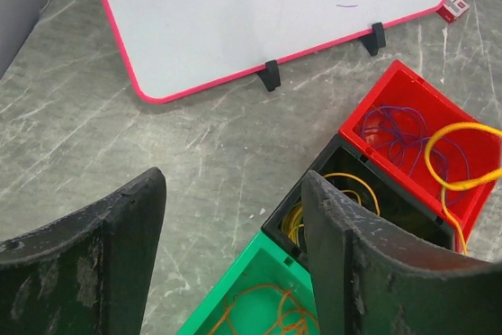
- From the camera's view, does the red square plastic bin at pixel [402, 90] sit to the right or to the left of the green plastic bin at pixel [264, 266]?
- right
- In the image, is the red square plastic bin at pixel [402, 90] up or down from the green plastic bin at pixel [264, 266]?
- up
